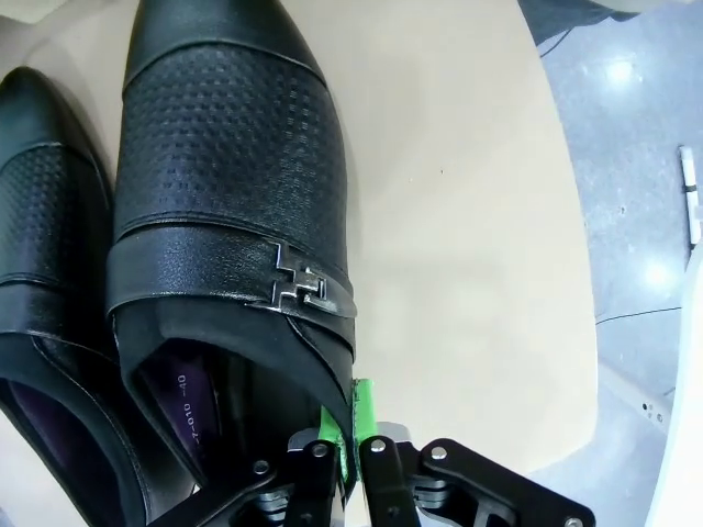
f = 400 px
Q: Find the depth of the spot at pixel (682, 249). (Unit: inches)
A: Roughly 44.5 in.
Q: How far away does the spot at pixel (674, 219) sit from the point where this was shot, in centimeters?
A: Roughly 110.4 cm.
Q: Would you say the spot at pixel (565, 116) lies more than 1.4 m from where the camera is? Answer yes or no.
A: No.
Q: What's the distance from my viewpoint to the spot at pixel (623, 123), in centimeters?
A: Roughly 103.4 cm.
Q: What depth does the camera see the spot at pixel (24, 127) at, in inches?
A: Roughly 5.8 in.
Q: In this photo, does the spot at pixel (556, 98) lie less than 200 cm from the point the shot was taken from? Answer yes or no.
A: Yes.
